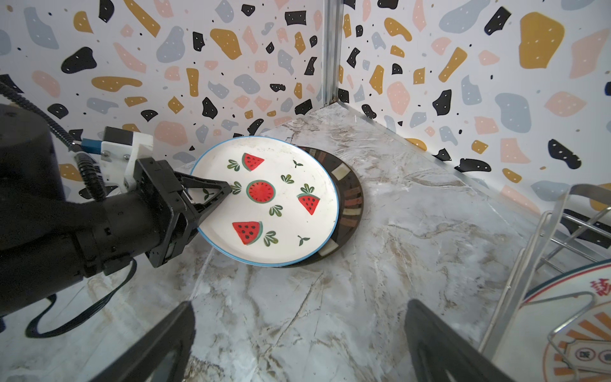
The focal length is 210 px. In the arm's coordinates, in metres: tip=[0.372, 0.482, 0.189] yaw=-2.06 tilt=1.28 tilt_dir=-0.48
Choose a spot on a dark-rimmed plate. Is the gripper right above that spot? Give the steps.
Dark-rimmed plate: at (350, 198)
Where the gripper would land: (306, 375)
Offset right in the image ≈ 0.073 m
Offset up in the image ≈ 0.192 m
Image right, in the arm's axes = (cos(yaw), sin(yaw)) = (cos(-2.06), sin(-2.06)) = (-0.470, -0.883)
Image up, in the arm's axes = (-sin(yaw), cos(yaw)) = (0.883, -0.470)
Move = offset right × image right + offset up × image up = 0.073 × (-0.470, -0.883) + 0.192 × (0.883, -0.470) = (0.135, -0.155) m
Goal = tip + move = (0.372, 0.482) + (0.135, -0.155) = (0.507, 0.327) m
Distance to move = √(0.135² + (-0.155)²) = 0.206 m
Lined up (within 0.02 m)? 0.206 ≥ 0.02, so no
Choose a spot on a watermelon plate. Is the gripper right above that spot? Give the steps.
Watermelon plate: at (264, 201)
Where the gripper would land: (306, 375)
Offset right in the image ≈ -0.053 m
Offset up in the image ≈ 0.177 m
Image right, in the arm's axes = (cos(yaw), sin(yaw)) = (cos(-2.06), sin(-2.06)) = (-0.470, -0.883)
Image up, in the arm's axes = (-sin(yaw), cos(yaw)) = (0.883, -0.470)
Move = offset right × image right + offset up × image up = -0.053 × (-0.470, -0.883) + 0.177 × (0.883, -0.470) = (0.181, -0.036) m
Goal = tip + move = (0.372, 0.482) + (0.181, -0.036) = (0.553, 0.446) m
Distance to move = √(0.181² + (-0.036)²) = 0.185 m
Lined up (within 0.02 m)? 0.185 ≥ 0.02, so no
